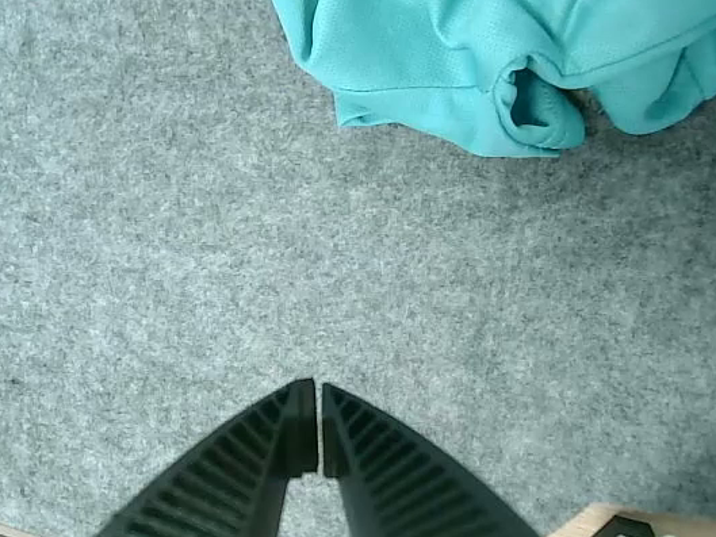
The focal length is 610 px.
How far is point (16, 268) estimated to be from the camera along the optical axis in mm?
292

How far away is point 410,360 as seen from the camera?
250 mm

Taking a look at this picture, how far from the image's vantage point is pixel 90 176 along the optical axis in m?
0.278

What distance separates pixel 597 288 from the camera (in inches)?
9.09

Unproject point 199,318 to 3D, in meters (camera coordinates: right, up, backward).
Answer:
(-0.071, -0.022, -0.271)

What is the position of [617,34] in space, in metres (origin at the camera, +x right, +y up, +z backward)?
(0.080, 0.072, -0.193)

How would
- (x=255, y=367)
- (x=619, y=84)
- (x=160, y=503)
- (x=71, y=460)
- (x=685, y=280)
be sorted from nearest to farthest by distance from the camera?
(x=160, y=503) → (x=619, y=84) → (x=685, y=280) → (x=255, y=367) → (x=71, y=460)

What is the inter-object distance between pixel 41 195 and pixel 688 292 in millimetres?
277

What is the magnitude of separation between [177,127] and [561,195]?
161 mm

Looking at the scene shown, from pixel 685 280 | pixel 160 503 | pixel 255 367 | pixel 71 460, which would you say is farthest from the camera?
pixel 71 460

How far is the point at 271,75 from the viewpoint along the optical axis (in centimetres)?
25.5

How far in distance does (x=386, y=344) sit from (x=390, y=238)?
4.4 centimetres

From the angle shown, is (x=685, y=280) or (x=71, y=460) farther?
(x=71, y=460)

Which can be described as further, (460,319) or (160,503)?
(460,319)

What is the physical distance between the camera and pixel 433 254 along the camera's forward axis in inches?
9.61

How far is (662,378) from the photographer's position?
22.8cm

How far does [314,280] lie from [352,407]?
138mm

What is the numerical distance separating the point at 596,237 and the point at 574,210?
13 mm

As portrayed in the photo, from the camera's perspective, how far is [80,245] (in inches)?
11.12

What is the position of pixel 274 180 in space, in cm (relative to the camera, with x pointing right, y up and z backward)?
(-3.5, 3.7, -25.8)

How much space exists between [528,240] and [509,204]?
0.015 m

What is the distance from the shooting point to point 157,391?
10.99 inches

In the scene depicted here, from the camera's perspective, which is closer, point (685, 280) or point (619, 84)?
point (619, 84)
